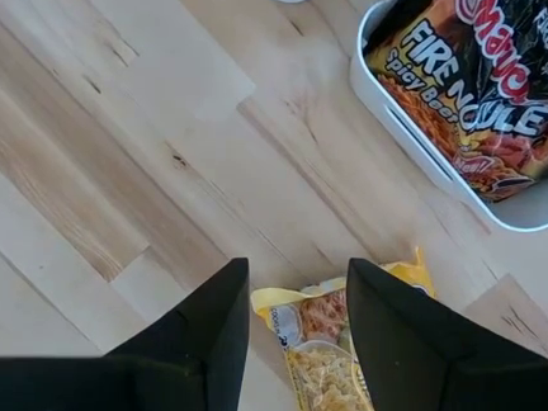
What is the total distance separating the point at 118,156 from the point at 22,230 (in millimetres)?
92

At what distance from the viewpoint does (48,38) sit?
274 mm

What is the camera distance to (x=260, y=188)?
28.7cm

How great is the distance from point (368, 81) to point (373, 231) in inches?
4.55

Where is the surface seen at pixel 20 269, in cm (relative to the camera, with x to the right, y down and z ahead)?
(-18.9, 4.8, 29.7)

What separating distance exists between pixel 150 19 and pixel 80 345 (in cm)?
24.3

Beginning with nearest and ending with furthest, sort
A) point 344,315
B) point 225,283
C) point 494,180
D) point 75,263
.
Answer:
point 225,283 < point 494,180 < point 344,315 < point 75,263

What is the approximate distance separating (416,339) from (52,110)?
0.292 meters

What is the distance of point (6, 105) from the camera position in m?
0.281

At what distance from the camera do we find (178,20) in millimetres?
272

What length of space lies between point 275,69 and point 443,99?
0.112 m

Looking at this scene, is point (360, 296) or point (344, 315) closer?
point (360, 296)

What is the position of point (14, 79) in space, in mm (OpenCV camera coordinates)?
(-181, -88, 278)

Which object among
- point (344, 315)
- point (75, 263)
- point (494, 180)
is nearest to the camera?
point (494, 180)

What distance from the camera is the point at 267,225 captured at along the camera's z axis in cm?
29.0

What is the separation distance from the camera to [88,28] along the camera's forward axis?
273mm

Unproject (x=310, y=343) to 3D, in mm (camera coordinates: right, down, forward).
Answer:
(23, 90, 267)

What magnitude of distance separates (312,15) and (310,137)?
0.260 feet

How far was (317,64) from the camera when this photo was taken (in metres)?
0.274

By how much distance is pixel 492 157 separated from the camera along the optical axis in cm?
21.5

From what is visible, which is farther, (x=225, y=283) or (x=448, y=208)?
(x=448, y=208)

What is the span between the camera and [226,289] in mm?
84
